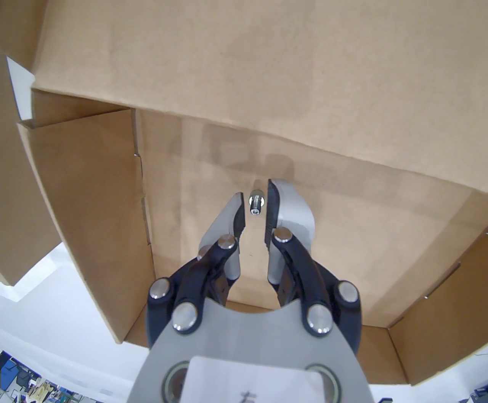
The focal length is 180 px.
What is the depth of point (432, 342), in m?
0.17
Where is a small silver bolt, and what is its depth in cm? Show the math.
Location: (255, 205)
Edge pixels: (256, 189), (256, 215)
Size in the image = 215 - 189 = 26 px
True size ≈ 1.8 cm
Distance from the camera = focal length * true size / size in the image = 180 * 1.8 / 26 = 12.5 cm
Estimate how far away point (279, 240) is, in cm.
8.8
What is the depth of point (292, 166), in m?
0.13
